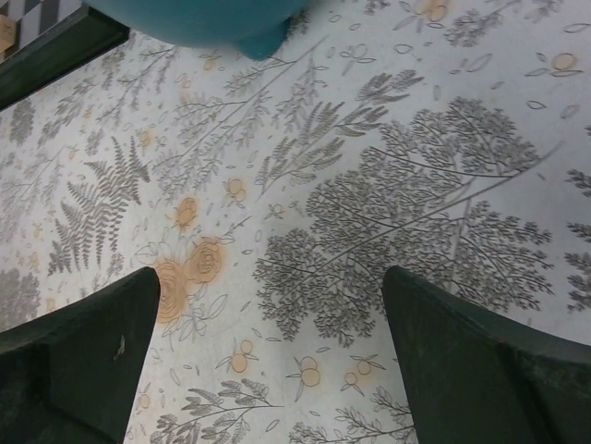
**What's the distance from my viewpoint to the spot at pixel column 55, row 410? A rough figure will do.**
3 in

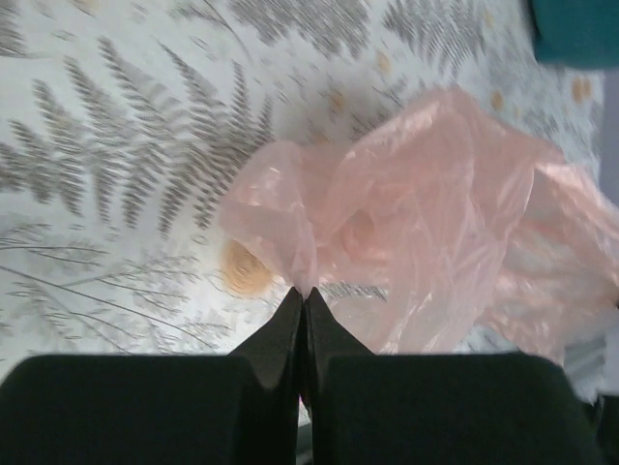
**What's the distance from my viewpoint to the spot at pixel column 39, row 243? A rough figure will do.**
7 in

